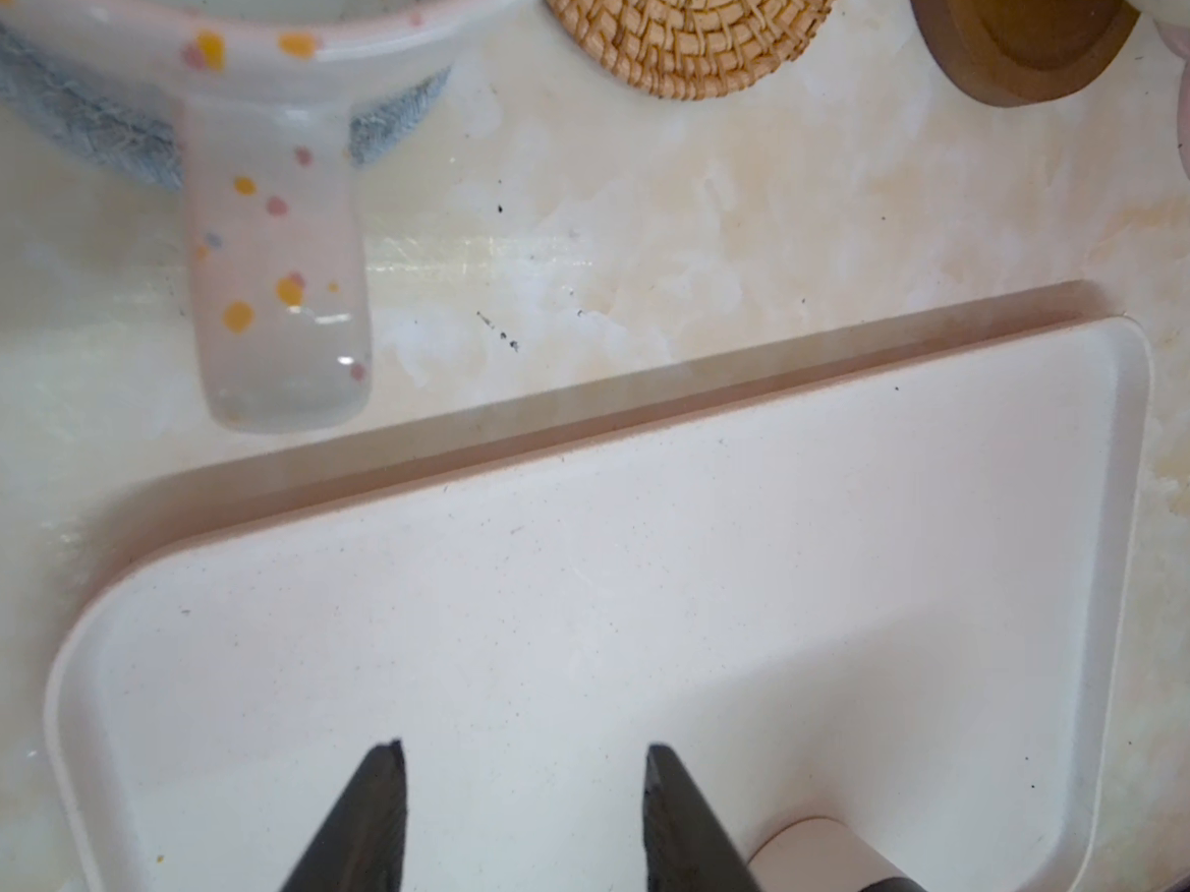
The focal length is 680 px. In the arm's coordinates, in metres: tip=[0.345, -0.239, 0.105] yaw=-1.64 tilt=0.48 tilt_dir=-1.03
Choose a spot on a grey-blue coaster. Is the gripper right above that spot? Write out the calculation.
Grey-blue coaster: pixel (51, 97)
Spot straight below the gripper: (391, 533)
Offset right in the picture ≈ -0.062 m
Offset up in the picture ≈ 0.094 m
Picture right, in the arm's axes = (cos(yaw), sin(yaw)) = (cos(-1.64), sin(-1.64)) = (-0.069, -0.998)
Picture up, in the arm's axes = (-sin(yaw), cos(yaw)) = (0.998, -0.069)
Move = offset right × picture right + offset up × picture up = -0.062 × (-0.069, -0.998) + 0.094 × (0.998, -0.069) = (0.098, 0.055) m
Target = tip + move = (0.345, -0.239) + (0.098, 0.055) = (0.443, -0.184) m
Distance to move = √(0.098² + 0.055²) = 0.112 m
Lined up (within 0.02 m)? 0.112 ≥ 0.02, so no
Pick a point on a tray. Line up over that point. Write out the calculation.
Tray: pixel (811, 580)
Spot straight below the gripper: (391, 533)
Offset right in the picture ≈ 0.142 m
Offset up in the picture ≈ -0.039 m
Picture right, in the arm's axes = (cos(yaw), sin(yaw)) = (cos(-1.64), sin(-1.64)) = (-0.069, -0.998)
Picture up, in the arm's axes = (-sin(yaw), cos(yaw)) = (0.998, -0.069)
Move = offset right × picture right + offset up × picture up = 0.142 × (-0.069, -0.998) + (-0.039) × (0.998, -0.069) = (-0.049, -0.139) m
Target = tip + move = (0.345, -0.239) + (-0.049, -0.139) = (0.296, -0.378) m
Distance to move = √((-0.049)² + (-0.139)²) = 0.147 m
Lined up to begin with (within 0.02 m)? 0.147 ≥ 0.02, so no
